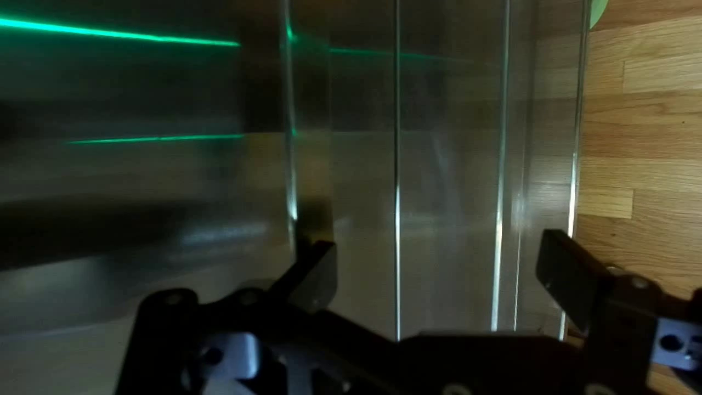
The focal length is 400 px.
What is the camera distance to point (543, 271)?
0.513ft

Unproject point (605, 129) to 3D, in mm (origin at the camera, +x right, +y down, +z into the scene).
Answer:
(474, -131, 759)

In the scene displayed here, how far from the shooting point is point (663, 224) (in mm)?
723

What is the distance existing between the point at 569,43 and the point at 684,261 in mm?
513

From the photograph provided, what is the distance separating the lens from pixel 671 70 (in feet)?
2.25

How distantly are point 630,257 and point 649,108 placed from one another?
275 millimetres

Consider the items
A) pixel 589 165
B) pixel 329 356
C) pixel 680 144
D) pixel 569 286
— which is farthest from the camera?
pixel 589 165

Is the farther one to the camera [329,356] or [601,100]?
[601,100]

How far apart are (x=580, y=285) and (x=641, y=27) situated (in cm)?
78.8

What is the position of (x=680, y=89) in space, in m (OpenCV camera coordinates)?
(0.553, -0.185, 0.683)

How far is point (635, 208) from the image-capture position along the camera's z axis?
0.75 m

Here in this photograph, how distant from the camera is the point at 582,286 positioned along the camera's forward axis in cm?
12.9

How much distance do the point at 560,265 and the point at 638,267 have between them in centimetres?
77.4

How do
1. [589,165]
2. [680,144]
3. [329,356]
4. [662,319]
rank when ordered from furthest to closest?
1. [589,165]
2. [680,144]
3. [662,319]
4. [329,356]

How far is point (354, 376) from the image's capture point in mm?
82

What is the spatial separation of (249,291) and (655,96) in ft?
2.74

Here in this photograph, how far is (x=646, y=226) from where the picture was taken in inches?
29.08

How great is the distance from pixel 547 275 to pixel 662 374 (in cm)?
85.2

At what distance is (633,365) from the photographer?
7.7 cm

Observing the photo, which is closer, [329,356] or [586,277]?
[329,356]

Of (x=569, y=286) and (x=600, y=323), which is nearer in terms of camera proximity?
(x=600, y=323)

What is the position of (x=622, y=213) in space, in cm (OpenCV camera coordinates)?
(50.7, 2.8, 76.1)

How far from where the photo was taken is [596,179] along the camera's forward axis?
2.559 feet
